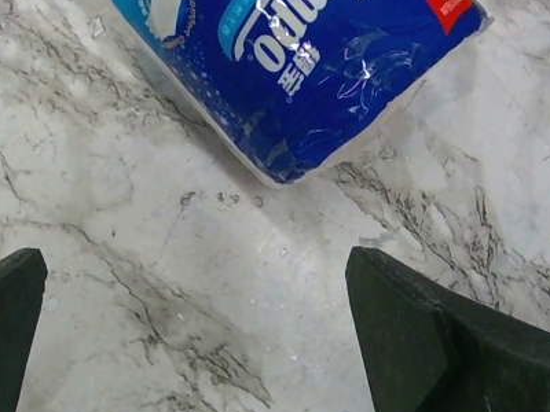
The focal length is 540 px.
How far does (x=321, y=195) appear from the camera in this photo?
0.922 ft

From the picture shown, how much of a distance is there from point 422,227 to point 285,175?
0.359 feet

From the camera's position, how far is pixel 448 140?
0.293 metres

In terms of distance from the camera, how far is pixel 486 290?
0.959ft

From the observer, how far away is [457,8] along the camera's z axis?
0.623ft

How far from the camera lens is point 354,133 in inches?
7.33

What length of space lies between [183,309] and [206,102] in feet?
0.361

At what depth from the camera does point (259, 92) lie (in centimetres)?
19.1

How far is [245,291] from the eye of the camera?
0.273 meters

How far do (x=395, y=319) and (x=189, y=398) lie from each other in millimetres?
181

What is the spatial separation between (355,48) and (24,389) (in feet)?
0.715

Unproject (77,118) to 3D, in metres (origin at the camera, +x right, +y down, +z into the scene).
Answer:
(-0.099, -0.044, 0.263)

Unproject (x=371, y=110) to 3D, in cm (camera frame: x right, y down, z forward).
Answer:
(3.2, -3.2, 18.4)

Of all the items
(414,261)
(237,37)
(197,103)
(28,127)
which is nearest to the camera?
(237,37)

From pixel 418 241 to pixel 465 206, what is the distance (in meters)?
0.031

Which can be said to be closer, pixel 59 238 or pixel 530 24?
pixel 59 238

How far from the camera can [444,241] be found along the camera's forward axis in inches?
11.42

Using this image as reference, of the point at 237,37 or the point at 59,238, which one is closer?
the point at 237,37

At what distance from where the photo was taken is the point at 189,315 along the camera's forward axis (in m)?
0.268

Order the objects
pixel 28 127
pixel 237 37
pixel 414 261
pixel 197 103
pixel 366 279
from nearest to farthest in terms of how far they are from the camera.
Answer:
1. pixel 366 279
2. pixel 237 37
3. pixel 197 103
4. pixel 28 127
5. pixel 414 261

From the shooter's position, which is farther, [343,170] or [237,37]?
[343,170]

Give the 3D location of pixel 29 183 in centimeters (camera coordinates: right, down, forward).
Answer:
(-12.2, -1.1, 25.8)
